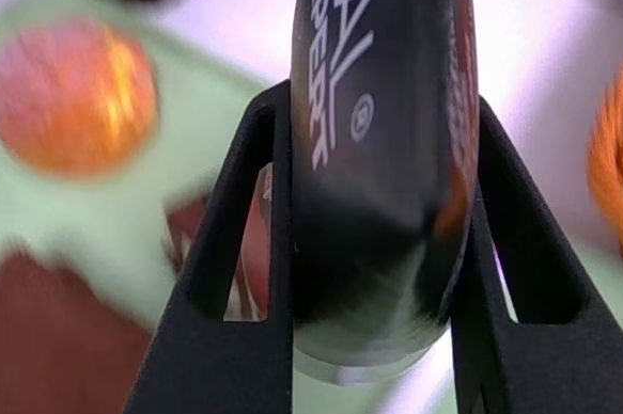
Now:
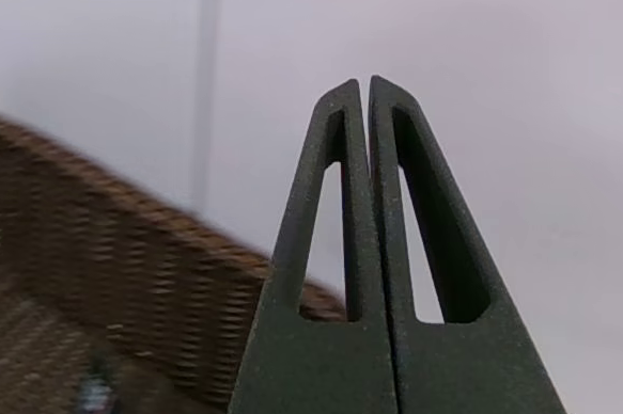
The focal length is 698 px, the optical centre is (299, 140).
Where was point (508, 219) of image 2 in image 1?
out of view
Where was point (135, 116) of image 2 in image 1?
out of view
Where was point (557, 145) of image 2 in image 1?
out of view
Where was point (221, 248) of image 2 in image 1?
out of view
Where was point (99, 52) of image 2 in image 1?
out of view
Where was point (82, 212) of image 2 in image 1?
out of view
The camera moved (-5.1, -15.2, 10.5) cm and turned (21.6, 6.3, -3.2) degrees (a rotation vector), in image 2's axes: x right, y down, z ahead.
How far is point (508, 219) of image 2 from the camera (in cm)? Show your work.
Same point in image 1: out of view, so can't triangulate
Estimated depth ≈ 27.4 cm
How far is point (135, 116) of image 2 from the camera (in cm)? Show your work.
Same point in image 1: out of view, so can't triangulate
Estimated depth ≈ 36.5 cm
